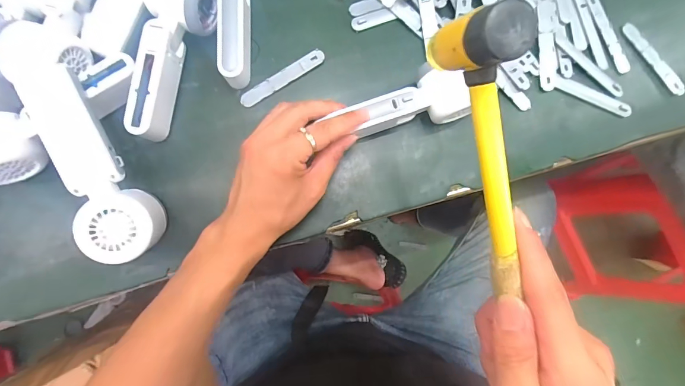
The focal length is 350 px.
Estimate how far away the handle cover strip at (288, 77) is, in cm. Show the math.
Edge pixels: (241, 103), (323, 53)
Real span: about 9.8 cm
Apparent span = sqrt((323 - 241)^2 + (103 - 53)^2) = 96 px
Depth = focal length * real span / apparent span = 350 * 9.8 / 96 = 35.7 cm
